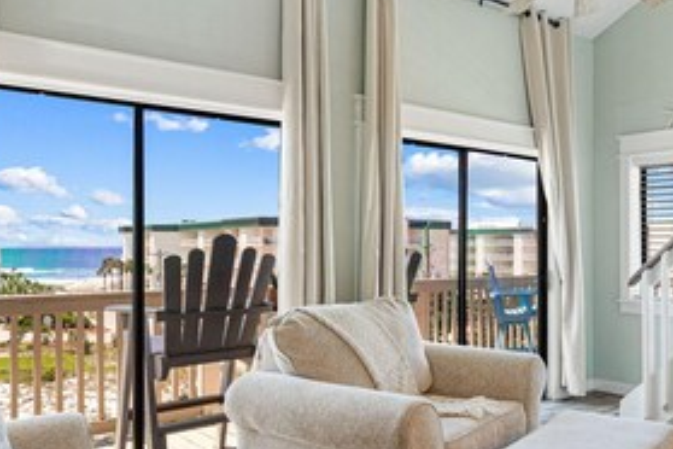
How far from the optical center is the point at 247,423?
117 inches

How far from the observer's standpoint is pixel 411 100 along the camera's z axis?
4.35 m

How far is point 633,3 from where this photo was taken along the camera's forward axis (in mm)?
4956

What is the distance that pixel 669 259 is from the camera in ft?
12.1

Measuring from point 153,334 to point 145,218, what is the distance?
1.95ft

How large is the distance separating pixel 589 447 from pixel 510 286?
2906mm

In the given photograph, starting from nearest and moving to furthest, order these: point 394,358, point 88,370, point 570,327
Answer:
point 394,358 → point 88,370 → point 570,327

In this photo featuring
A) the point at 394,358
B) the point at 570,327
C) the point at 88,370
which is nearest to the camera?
the point at 394,358

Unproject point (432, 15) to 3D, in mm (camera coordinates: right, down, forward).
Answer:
(669, -1379, 4477)

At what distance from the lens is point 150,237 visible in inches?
142

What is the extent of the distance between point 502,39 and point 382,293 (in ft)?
7.15

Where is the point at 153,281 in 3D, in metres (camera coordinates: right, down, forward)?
(-0.88, 0.29, 3.66)

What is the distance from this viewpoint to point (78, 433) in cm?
228

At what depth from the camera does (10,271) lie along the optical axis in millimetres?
3446

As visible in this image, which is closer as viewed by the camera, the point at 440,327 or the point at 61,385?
the point at 61,385

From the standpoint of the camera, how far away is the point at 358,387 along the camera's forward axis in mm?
2926

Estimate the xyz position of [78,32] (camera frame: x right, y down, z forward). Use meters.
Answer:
(-1.08, -0.83, 3.26)

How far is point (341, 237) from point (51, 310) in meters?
1.48

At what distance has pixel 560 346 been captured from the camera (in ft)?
16.3

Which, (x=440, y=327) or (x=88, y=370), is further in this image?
(x=440, y=327)

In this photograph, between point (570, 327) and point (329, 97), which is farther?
point (570, 327)

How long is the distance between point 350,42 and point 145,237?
159cm

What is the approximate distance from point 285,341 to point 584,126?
133 inches
